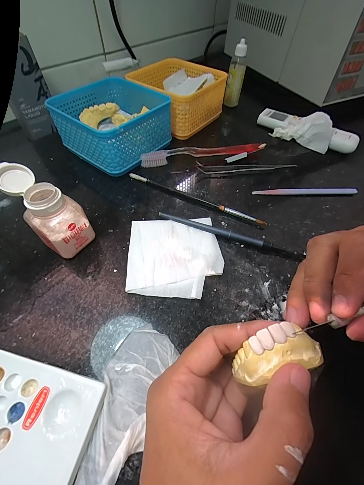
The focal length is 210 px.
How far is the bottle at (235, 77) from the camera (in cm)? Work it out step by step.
Edge pixels: (243, 37), (229, 107)
Real size across the view ~ 14.6 cm
Apparent size = sqrt((243 - 229)**2 + (107 - 37)**2) = 71 px
Depth = focal length * real size / apparent size = 210 * 14.6 / 71 = 43.2 cm
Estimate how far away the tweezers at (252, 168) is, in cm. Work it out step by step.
Edge pixels: (196, 165), (296, 167)
Real size across the view ~ 14.4 cm
Apparent size = sqrt((296 - 196)**2 + (167 - 165)**2) = 100 px
Depth = focal length * real size / apparent size = 210 * 14.4 / 100 = 30.2 cm
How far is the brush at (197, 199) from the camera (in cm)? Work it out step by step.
Edge pixels: (129, 176), (266, 225)
Real size across the view ~ 18.5 cm
Apparent size = sqrt((266 - 129)**2 + (225 - 176)**2) = 145 px
Depth = focal length * real size / apparent size = 210 * 18.5 / 145 = 26.8 cm
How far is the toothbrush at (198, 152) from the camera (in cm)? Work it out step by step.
Edge pixels: (140, 161), (265, 143)
Real size across the view ~ 18.7 cm
Apparent size = sqrt((265 - 140)**2 + (161 - 143)**2) = 126 px
Depth = focal length * real size / apparent size = 210 * 18.7 / 126 = 31.2 cm
